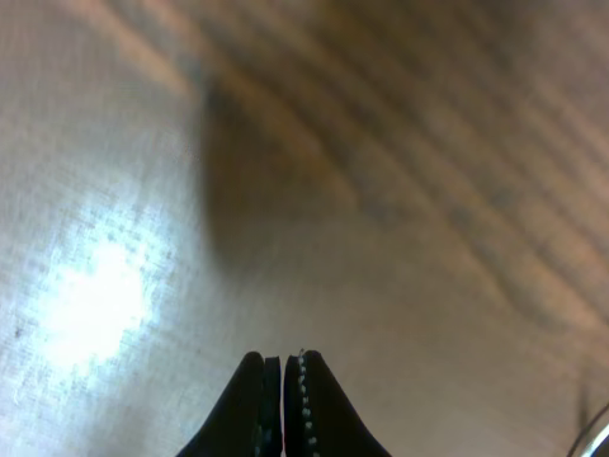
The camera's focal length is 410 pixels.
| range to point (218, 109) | 12.5 centimetres |
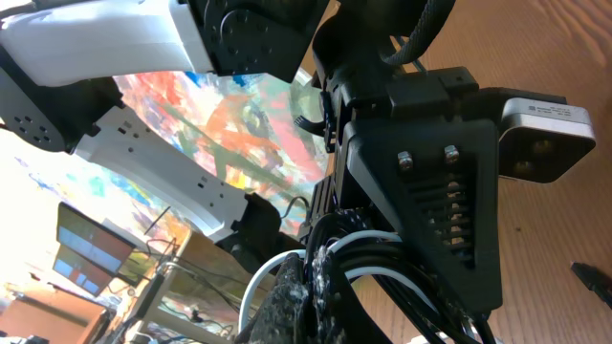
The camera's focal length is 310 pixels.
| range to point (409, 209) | 12.2 centimetres |
